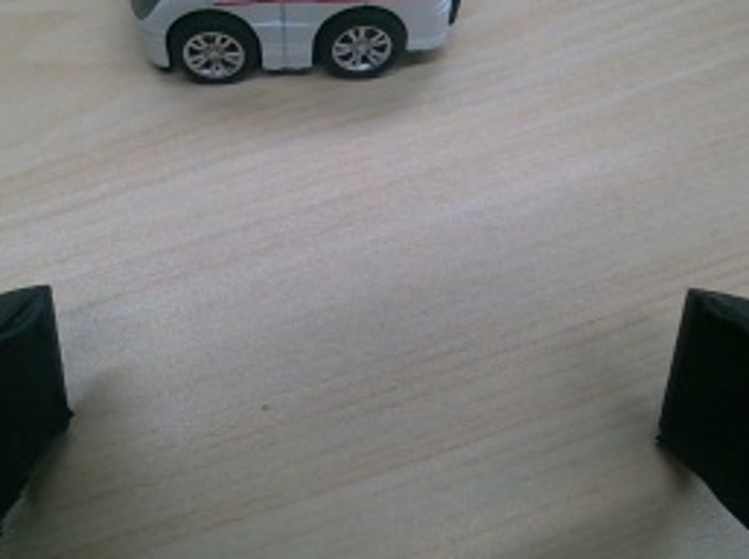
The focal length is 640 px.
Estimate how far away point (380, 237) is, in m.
0.111
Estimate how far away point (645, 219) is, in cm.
11.2
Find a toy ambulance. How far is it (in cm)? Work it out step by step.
Location: (295, 1)
Edges: (132, 8), (456, 8)
Apparent size = 456 - 132 = 324 px
Actual size ≈ 5.9 cm
Depth = focal length * actual size / apparent size = 640 * 5.9 / 324 = 11.7 cm
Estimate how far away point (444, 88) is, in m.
0.126
